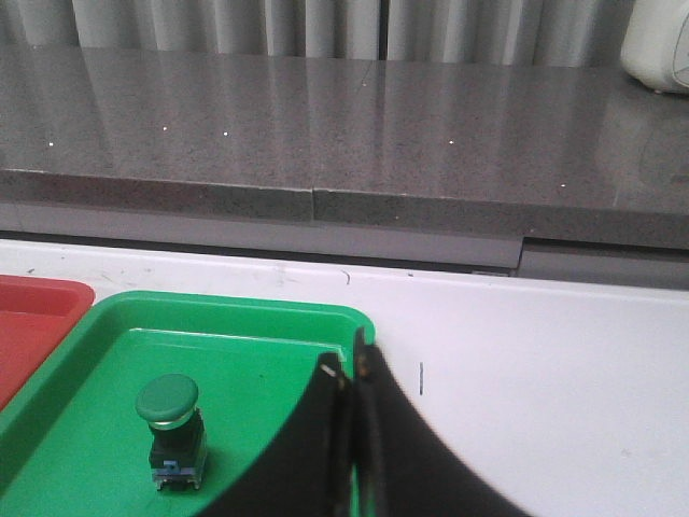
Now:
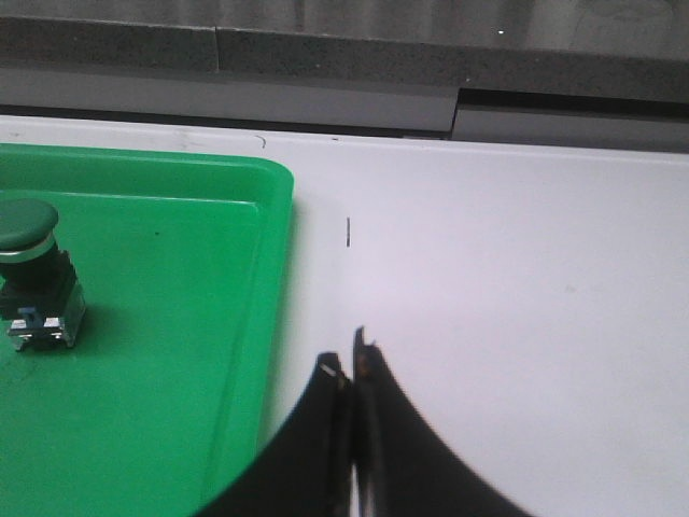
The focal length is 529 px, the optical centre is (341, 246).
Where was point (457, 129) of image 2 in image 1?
[523, 267]
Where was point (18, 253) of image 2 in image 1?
[170, 423]
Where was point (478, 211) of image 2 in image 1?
[540, 360]
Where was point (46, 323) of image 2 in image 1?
[182, 471]
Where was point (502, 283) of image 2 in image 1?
[560, 443]
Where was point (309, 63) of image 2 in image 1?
[389, 215]
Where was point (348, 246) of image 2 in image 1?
[421, 394]
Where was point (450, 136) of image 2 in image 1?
[517, 272]
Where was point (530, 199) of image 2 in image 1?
[591, 348]
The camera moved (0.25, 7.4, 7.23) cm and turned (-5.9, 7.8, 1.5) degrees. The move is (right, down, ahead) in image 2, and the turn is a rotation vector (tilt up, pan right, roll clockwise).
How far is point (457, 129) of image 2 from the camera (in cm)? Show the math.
Same point in image 1: (523, 267)
Lens distortion: small
With the camera's turn undone = (523, 267) rotated by (5.9, -7.8, -1.5) degrees = (446, 209)
Shift in y = 209 - 129 = 80 px
Pixels from centre = 209 - 246 = -37 px
Depth = (focal length × move down - pixels from centre × move ahead) / shift = (529 × 7.4 - (-37) × 7.23) / 80 = (3914.6 - (-267.51)) / 80 = 4182.11 / 80 = 52.3 cm
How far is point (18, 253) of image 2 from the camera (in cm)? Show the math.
Same point in image 1: (170, 423)
Lens distortion: small
With the camera's turn undone = (170, 423) rotated by (5.9, -7.8, -1.5) degrees = (97, 377)
Shift in y = 377 - 253 = 124 px
Pixels from centre = 377 - 246 = 131 px
Depth = (focal length × move down - pixels from centre × move ahead) / shift = (529 × 7.4 - 131 × 7.23) / 124 = (3914.6 - 947.13) / 124 = 2967.47 / 124 = 23.9 cm
